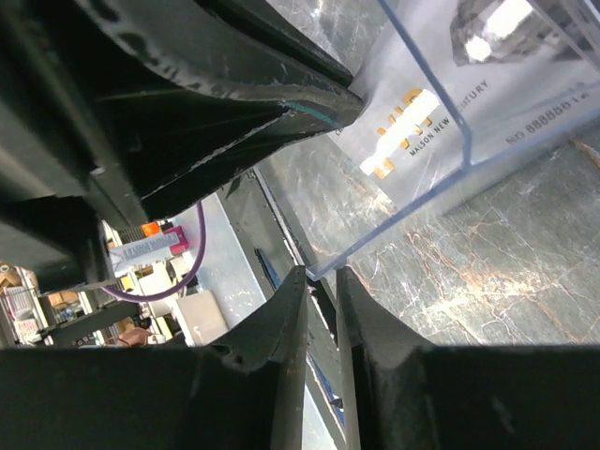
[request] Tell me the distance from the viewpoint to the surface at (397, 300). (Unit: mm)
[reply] It's roughly 217 millimetres from the lens.
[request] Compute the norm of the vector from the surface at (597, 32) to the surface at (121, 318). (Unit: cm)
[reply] About 107.7 centimetres, straight-line.
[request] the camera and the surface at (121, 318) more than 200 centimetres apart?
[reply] No.
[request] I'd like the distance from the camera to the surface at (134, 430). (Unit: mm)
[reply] It's 30 millimetres away.
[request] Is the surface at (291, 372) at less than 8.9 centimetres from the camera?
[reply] Yes.
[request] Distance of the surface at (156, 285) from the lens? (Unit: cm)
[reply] About 100.9 centimetres from the camera.
